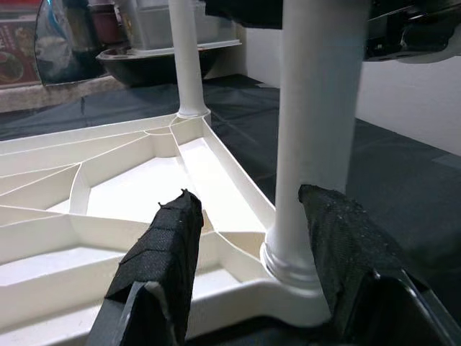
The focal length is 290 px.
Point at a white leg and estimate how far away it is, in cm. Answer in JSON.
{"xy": [324, 30], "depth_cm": 11.6}
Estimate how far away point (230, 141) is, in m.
0.42
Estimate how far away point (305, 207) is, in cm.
10.2
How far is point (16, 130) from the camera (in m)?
0.53
